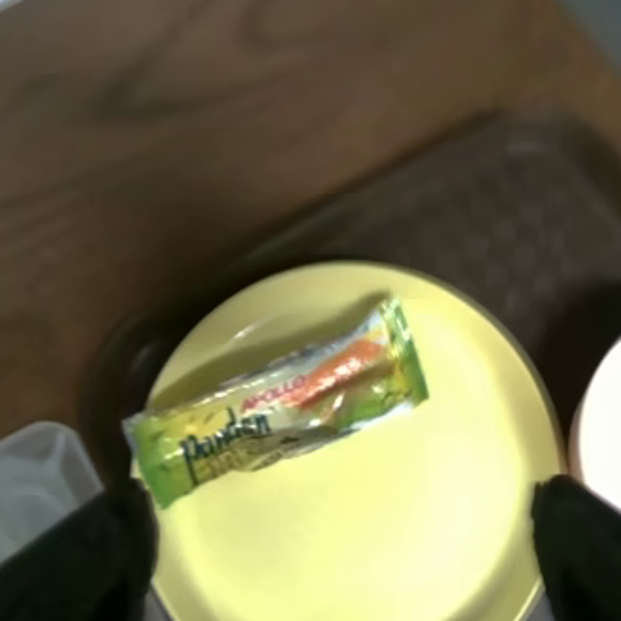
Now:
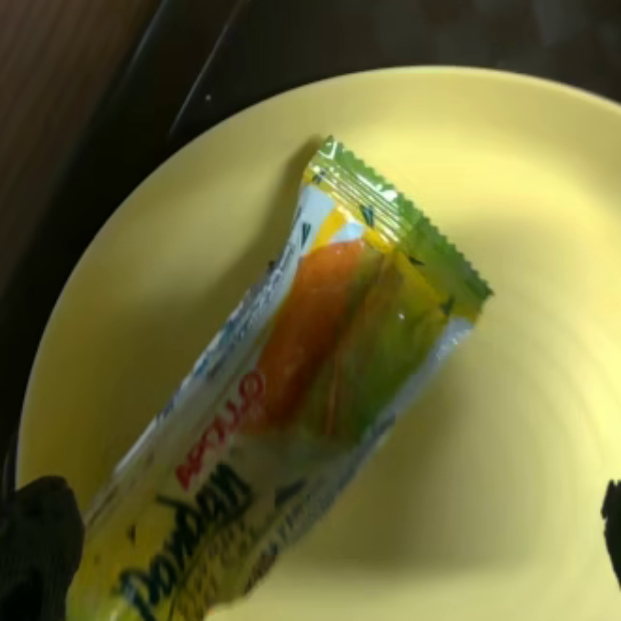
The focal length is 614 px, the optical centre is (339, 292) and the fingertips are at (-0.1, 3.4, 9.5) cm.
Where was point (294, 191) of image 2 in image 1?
[367, 309]
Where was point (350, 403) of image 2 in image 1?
[341, 414]
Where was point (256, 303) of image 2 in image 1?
[325, 347]
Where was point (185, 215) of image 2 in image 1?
[314, 291]
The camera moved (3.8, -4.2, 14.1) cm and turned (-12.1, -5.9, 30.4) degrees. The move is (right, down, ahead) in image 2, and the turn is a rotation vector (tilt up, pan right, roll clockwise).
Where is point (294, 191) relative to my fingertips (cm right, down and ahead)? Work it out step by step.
In image 1: (367, 309)
Lens distortion: small
Corrected for the turn = (367, 309) rotated by (12.1, 5.9, -30.4) degrees = (400, 150)
Disparity in x = 400 - 294 = 106 px
Pixels from centre = 400 - 339 = 61 px
Depth = (focal length * move right - pixels from centre * move ahead) / disparity = (614 * 3.8 - 61 * 14.1) / 106 = (2333.2 - 860.1) / 106 = 1473.1 / 106 = 13.9 cm
Right of the camera = (x - centre x) * depth / focal length = (294 - 339) * 13.9 / 614 = -1.0 cm
Down from the camera = (y - centre y) * depth / focal length = (191 - 292) * 13.9 / 614 = -2.3 cm
From the fingertips = (right, down, depth) - fingertips = (-1.0, -2.3, 13.9) - (-0.1, 3.4, 9.5) = (-0.9, -5.7, 4.4) cm
Between the fingers? no
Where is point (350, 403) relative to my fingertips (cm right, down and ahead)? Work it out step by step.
In image 1: (341, 414)
Lens distortion: small
Corrected for the turn = (341, 414) rotated by (12.1, 5.9, -30.4) degrees = (429, 255)
Disparity in y = 255 - 403 = -148 px
Pixels from centre = 255 - 292 = -37 px
Depth = (focal length * move down - pixels from centre * move ahead) / disparity = (614 * (-4.2) - (-37) * 14.1) / (-148) = (-2578.8 - (-521.7)) / (-148) = -2057.1 / (-148) = 13.9 cm
Right of the camera = (x - centre x) * depth / focal length = (350 - 339) * 13.9 / 614 = 0.2 cm
Down from the camera = (y - centre y) * depth / focal length = (403 - 292) * 13.9 / 614 = 2.5 cm
From the fingertips = (right, down, depth) - fingertips = (0.2, 2.5, 13.9) - (-0.1, 3.4, 9.5) = (0.3, -0.9, 4.4) cm
Between the fingers? no
